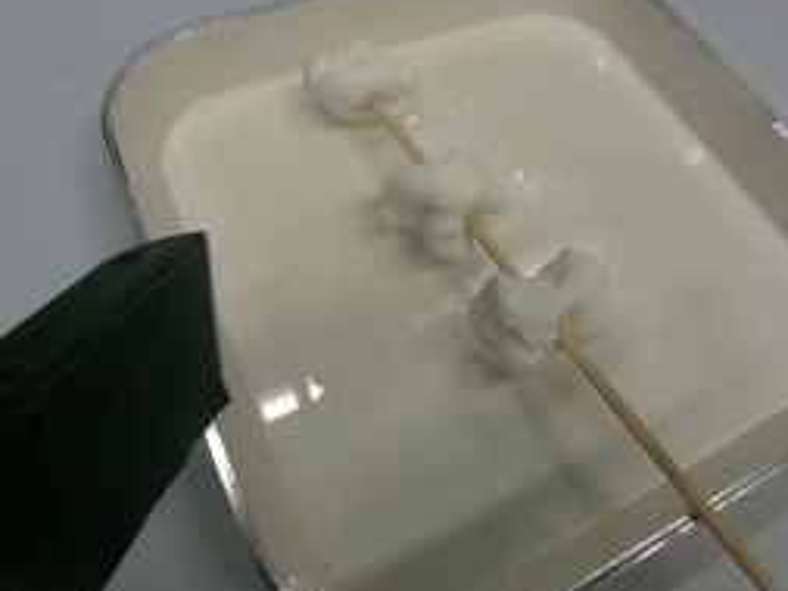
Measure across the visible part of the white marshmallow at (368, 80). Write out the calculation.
Physical span ≈ 2.6 cm
Edges: (311, 96), (410, 69)
Span in pixels = √((410 - 311)² + (96 - 69)²) = 103 px
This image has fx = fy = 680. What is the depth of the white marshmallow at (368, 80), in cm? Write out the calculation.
Depth = focal length · physical span / span in pixels = 680 · 2.6 / 103 = 17.2 cm
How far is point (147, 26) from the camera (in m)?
0.191
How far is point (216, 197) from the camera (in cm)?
16.0
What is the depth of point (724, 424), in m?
0.142
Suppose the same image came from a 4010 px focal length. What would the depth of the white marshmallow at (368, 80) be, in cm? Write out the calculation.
Depth = focal length · physical span / span in pixels = 4010 · 2.6 / 103 = 101.2 cm
